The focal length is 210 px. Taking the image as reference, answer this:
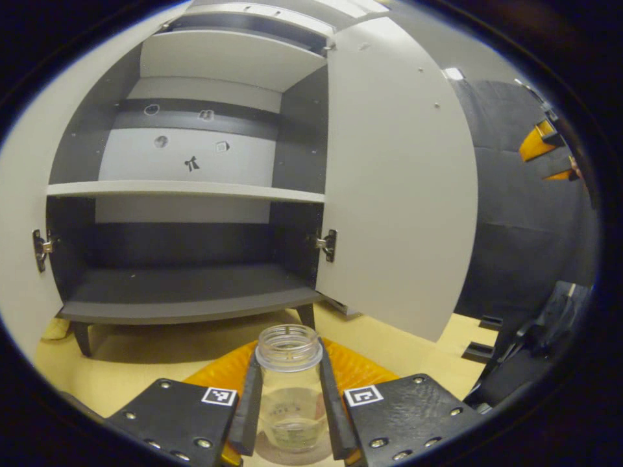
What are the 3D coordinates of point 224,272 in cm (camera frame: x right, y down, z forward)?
(-21.2, 11.1, 47.0)

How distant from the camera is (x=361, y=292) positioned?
34.3cm

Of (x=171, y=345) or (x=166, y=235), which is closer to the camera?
(x=171, y=345)

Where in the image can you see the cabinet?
(182,194)

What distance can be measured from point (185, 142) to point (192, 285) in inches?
17.35

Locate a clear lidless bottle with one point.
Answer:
(289, 388)

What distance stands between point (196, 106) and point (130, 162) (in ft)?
0.89

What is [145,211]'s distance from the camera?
407 mm

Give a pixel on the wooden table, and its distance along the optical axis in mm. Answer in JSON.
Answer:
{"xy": [141, 363], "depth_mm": 213}

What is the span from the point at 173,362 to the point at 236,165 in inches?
23.71

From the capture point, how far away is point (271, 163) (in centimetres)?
62.7

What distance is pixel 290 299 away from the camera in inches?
15.06

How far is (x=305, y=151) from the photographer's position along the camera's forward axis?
1.576 feet

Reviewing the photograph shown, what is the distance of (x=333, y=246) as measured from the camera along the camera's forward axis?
39.6cm

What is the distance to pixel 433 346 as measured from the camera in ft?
1.30

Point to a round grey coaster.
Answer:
(292, 457)

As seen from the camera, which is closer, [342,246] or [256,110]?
[342,246]

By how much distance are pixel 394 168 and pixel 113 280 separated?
1.970 feet

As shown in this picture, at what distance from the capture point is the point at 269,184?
63.9 centimetres

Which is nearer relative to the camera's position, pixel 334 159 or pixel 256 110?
pixel 334 159

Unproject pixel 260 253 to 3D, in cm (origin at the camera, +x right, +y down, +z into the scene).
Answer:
(-16.1, 7.1, 63.9)
